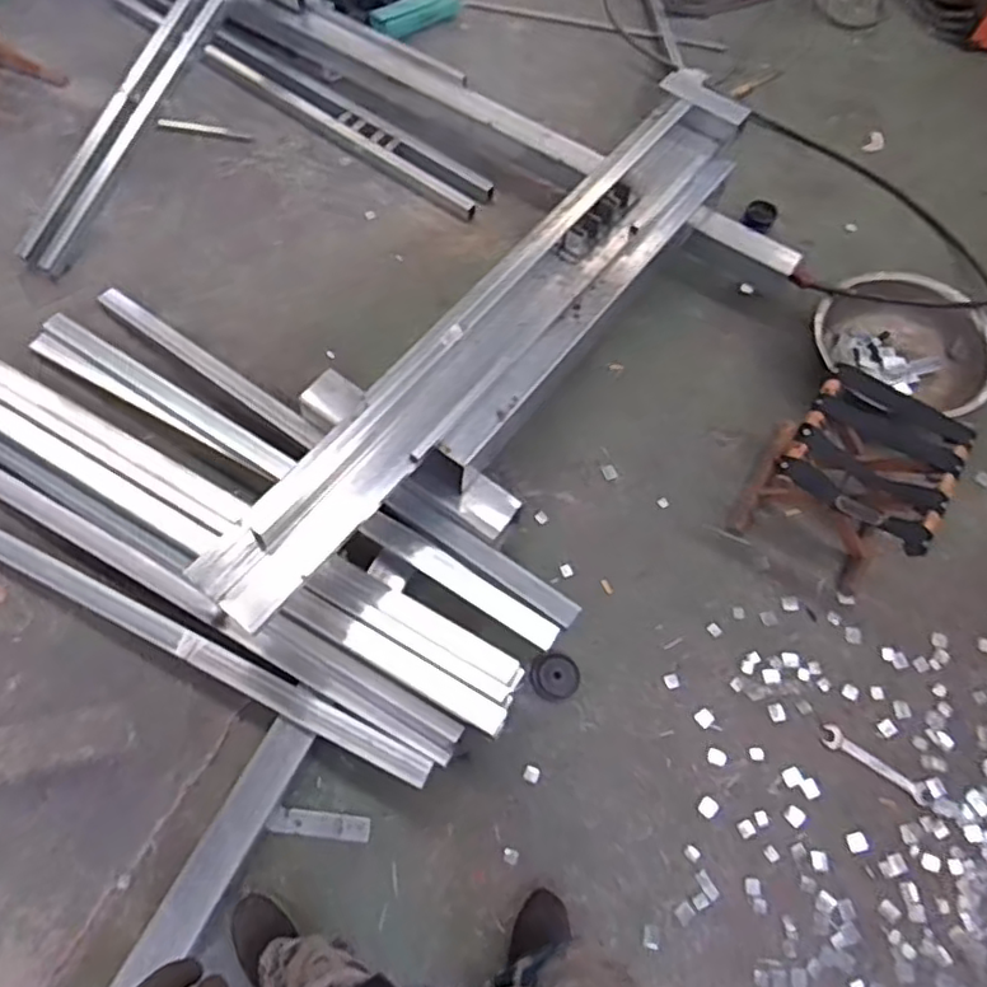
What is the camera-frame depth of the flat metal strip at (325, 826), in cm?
132.9
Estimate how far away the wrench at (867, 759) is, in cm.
142.6
